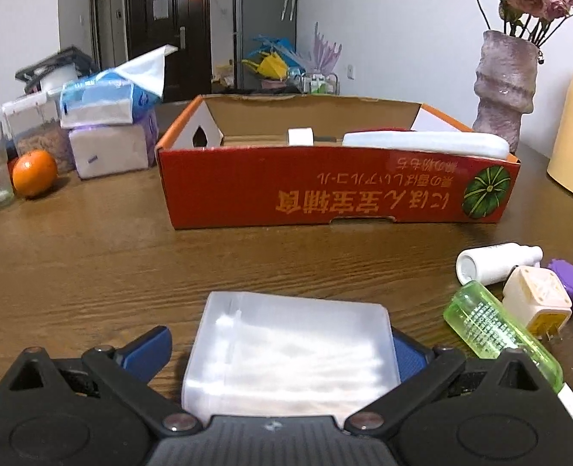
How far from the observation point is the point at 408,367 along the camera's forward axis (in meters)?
0.107

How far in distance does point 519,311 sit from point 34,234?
1.372 ft

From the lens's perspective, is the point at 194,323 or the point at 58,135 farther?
the point at 58,135

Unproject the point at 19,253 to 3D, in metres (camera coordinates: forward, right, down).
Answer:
(0.222, -0.249, 0.015)

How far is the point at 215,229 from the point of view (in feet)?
0.842

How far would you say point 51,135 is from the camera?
333mm

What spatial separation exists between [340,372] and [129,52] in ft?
15.733

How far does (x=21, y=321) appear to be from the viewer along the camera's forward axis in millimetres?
161

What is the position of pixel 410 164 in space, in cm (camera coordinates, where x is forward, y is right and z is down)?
(23.6, 9.8, -5.4)

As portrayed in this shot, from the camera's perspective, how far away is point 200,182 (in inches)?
9.08

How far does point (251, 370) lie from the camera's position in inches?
4.34

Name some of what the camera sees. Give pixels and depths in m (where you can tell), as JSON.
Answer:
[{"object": "green transparent bottle", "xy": [499, 335]}, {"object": "cream plug adapter", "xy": [537, 300], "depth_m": 0.151}, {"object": "wooden table", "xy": [105, 273], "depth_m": 0.209}, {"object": "red cardboard box", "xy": [336, 187], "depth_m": 0.245}, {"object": "pink vase", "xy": [505, 88], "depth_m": 0.458}, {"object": "purple toothed cap", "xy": [567, 281]}]

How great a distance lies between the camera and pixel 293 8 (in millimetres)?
2404

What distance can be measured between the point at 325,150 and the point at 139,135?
23.7 cm

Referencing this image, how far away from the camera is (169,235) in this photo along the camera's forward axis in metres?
0.250

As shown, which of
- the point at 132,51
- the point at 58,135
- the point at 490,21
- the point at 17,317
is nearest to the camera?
the point at 17,317

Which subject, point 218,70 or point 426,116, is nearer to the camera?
point 426,116

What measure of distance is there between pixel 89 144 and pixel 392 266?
351 millimetres
